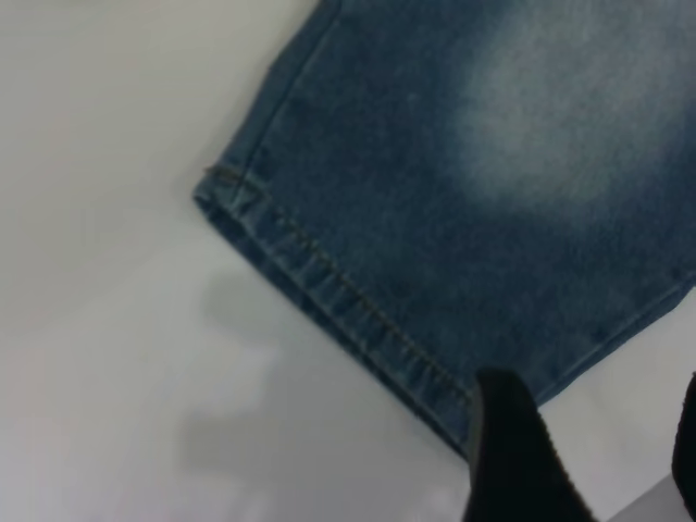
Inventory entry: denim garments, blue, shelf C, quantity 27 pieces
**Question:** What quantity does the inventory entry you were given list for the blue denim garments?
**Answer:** The entry lists 27 pieces.

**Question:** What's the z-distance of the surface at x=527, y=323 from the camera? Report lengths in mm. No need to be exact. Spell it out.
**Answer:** Three hundred thirteen millimetres

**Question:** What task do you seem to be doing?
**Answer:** You seem to be handling a denim garment on a white surface, perhaps to fold or move it.

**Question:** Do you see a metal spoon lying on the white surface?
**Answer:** No, there's no spoon.

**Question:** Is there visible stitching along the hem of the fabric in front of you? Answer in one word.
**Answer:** Yes

